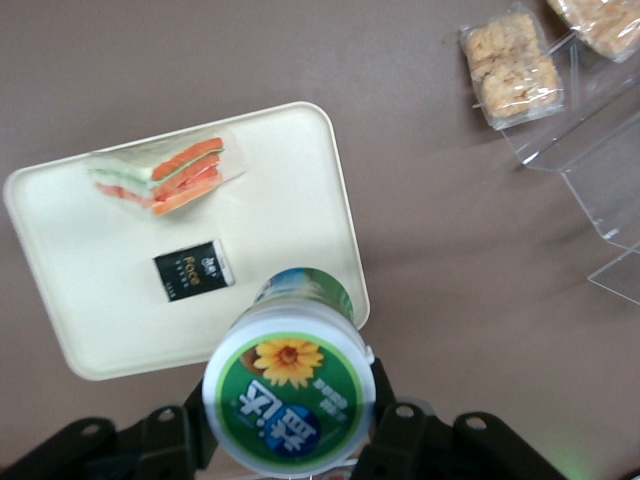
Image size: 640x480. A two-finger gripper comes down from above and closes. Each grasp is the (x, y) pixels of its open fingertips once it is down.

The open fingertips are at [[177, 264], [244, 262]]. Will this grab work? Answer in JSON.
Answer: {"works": false, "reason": "finger_hits_object"}

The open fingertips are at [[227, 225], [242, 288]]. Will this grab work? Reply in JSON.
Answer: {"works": false, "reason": "slips"}

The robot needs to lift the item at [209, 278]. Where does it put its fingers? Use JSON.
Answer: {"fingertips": [[187, 236], [208, 297]]}

